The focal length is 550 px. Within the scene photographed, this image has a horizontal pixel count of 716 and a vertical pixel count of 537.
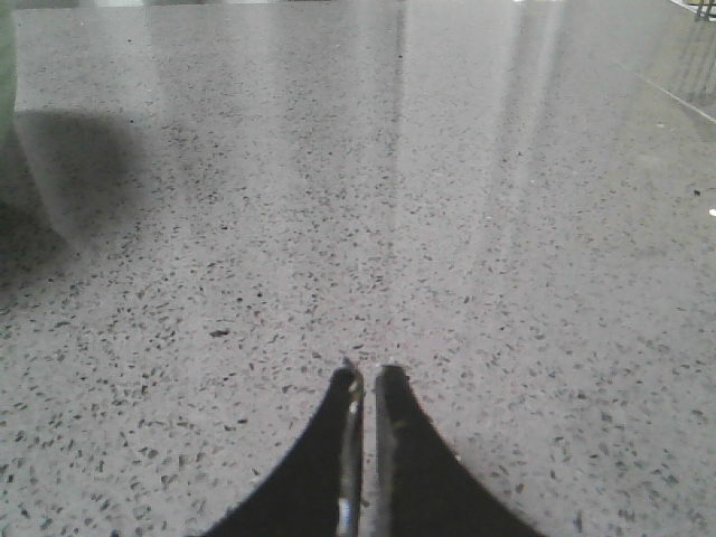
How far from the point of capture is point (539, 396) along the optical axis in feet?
0.545

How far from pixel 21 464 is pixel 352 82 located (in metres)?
0.313

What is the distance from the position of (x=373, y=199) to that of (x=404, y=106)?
119mm

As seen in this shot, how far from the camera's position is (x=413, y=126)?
1.079 feet

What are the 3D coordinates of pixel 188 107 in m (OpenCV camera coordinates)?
(-0.110, -0.094, 0.348)

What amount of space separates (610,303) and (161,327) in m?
0.160

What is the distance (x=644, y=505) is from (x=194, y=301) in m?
0.153

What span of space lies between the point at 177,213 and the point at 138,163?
0.058 meters

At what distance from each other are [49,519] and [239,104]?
273 millimetres

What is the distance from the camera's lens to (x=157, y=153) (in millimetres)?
295

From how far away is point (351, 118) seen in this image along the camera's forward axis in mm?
339

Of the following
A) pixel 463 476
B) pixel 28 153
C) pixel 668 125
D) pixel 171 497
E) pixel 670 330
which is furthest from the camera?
pixel 668 125

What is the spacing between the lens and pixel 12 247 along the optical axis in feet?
0.737

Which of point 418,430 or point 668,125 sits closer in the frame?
point 418,430

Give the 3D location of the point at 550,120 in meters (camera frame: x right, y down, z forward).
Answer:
(0.116, -0.084, 0.339)

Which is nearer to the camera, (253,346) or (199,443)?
(199,443)

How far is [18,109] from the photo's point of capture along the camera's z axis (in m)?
0.343

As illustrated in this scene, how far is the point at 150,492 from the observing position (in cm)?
14.0

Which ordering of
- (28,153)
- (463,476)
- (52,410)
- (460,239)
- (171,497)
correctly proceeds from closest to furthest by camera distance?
(463,476), (171,497), (52,410), (460,239), (28,153)

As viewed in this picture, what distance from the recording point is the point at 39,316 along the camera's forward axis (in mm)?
193

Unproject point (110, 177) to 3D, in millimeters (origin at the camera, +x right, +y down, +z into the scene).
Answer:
(-125, -39, 274)

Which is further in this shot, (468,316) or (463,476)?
(468,316)

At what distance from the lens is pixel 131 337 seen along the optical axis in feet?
0.605
